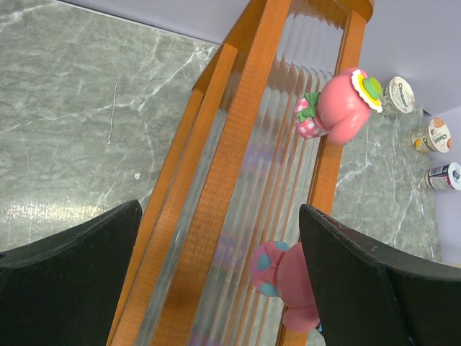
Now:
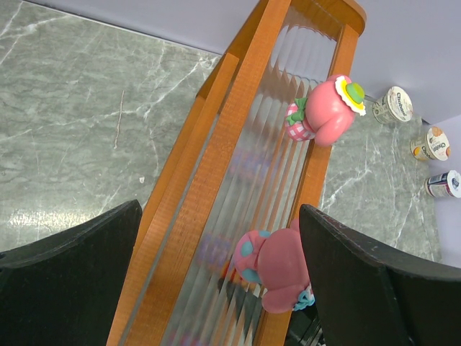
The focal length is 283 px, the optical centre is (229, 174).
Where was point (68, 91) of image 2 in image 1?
[58, 83]
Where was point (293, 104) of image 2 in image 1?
[303, 99]
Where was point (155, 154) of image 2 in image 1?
[151, 149]
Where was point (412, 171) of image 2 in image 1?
[412, 164]
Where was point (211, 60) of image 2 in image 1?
[207, 50]
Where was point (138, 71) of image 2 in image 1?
[132, 61]
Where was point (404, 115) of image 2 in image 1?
[406, 106]
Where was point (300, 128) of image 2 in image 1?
[311, 125]
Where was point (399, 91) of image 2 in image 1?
[401, 82]
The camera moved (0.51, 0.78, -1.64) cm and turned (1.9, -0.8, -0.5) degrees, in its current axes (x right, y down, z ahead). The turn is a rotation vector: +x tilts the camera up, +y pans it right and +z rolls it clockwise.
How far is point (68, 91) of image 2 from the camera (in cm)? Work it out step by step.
In image 1: (58, 83)
Lens distortion: small
With the camera's turn undone = (58, 83) rotated by (-1.9, 0.8, 0.5) degrees = (66, 93)
Parallax in x = 66 - 68 = -2 px, too small to triangulate
Depth by eye ≈ 44.7 cm
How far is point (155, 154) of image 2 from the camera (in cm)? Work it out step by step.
In image 1: (151, 149)
Lens distortion: small
With the camera's turn undone = (151, 149) rotated by (-1.9, 0.8, 0.5) degrees = (156, 158)
Parallax in y = 158 - 154 = 4 px, too small to triangulate
Depth by eye ≈ 48.5 cm
